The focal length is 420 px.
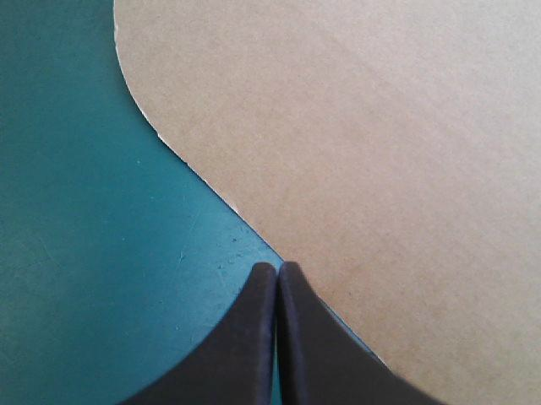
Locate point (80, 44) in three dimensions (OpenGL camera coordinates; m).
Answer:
(-0.117, 0.086, -0.261)

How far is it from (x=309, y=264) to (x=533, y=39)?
0.189m

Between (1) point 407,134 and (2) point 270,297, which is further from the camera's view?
(1) point 407,134

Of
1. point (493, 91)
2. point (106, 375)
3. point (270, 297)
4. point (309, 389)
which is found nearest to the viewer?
point (309, 389)

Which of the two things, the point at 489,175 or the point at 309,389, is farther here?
the point at 489,175

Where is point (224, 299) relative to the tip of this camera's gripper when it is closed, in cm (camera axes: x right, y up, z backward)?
(-2.4, -2.6, -8.5)

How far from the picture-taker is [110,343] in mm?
202

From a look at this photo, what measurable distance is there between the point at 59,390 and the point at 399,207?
18.7 centimetres

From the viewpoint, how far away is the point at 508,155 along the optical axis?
0.741 ft

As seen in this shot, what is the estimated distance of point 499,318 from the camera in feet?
0.651

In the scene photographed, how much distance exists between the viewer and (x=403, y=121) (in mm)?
235

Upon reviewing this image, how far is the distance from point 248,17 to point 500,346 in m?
0.225

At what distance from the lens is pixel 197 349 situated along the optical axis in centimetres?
7.6

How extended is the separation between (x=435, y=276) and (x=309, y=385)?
6.35 inches

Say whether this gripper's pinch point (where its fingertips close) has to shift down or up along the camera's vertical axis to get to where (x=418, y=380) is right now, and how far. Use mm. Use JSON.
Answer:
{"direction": "down", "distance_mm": 57}

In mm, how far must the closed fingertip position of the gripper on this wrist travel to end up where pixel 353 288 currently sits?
94

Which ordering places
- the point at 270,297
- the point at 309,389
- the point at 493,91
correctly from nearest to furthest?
the point at 309,389 < the point at 270,297 < the point at 493,91

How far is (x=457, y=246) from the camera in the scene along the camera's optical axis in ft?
0.693

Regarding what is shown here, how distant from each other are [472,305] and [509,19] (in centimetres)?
17.2

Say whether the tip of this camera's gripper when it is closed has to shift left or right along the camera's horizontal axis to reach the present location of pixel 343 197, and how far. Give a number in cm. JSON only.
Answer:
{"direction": "right", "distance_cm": 3.8}

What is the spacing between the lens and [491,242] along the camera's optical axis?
0.211 m

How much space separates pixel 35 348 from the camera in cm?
20.3

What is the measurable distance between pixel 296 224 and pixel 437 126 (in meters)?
0.097

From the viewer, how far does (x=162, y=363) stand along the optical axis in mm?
198

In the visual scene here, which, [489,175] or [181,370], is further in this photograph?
[489,175]

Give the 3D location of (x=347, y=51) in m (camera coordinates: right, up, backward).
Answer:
(0.047, 0.079, -0.251)

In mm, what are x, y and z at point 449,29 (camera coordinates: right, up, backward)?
(107, 92, -252)
